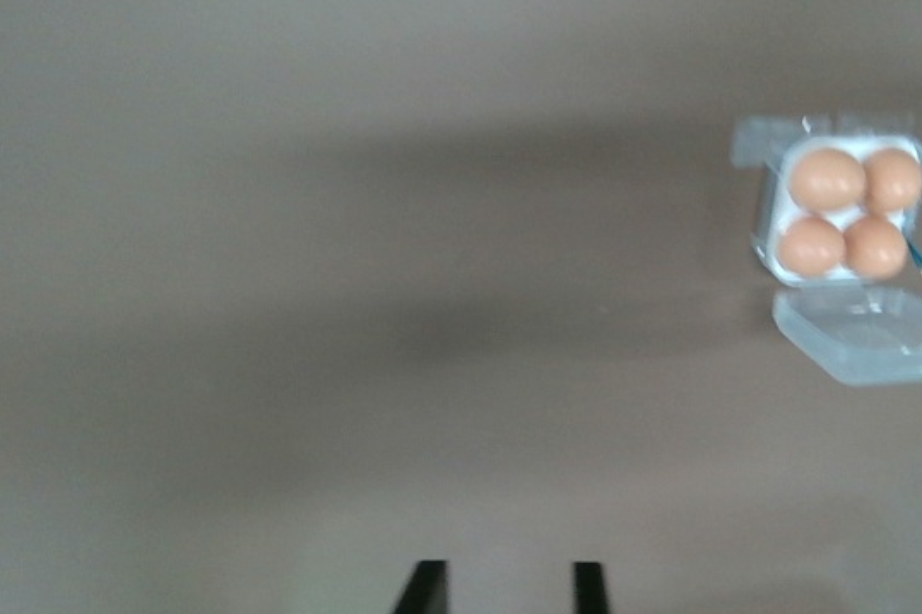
The width across the brown egg at (874, 240) works out to 0.04 m.
The camera is separated from the brown egg at (874, 240) by 0.43 m.
